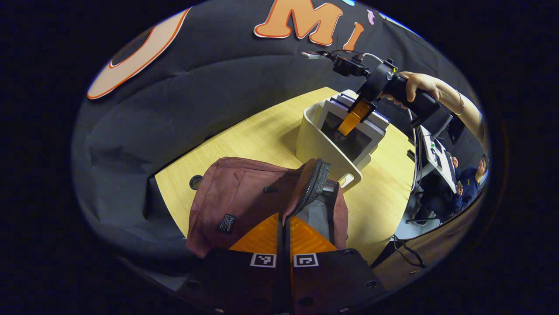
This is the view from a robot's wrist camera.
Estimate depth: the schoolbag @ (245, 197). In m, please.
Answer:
0.307
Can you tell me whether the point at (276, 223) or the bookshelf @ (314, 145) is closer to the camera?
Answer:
point at (276, 223)
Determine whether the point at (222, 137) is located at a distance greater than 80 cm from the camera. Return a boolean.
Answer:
false
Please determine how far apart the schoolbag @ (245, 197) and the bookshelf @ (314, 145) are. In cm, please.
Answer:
24.0
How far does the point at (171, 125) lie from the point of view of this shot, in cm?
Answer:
28.3
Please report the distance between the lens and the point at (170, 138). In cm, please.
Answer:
30.9
